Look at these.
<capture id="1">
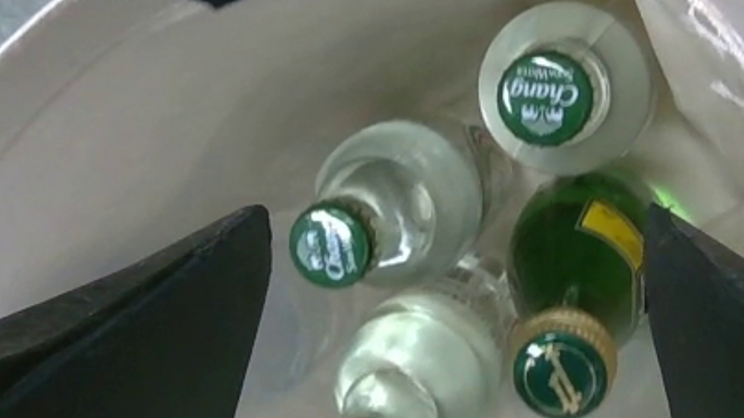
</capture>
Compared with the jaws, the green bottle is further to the right in the image.
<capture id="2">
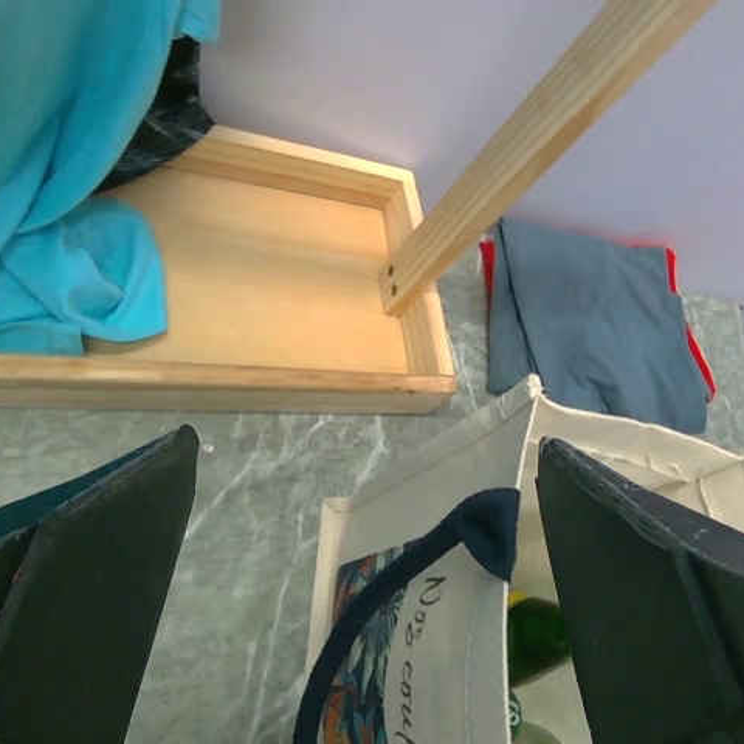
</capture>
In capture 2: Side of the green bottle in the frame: right.
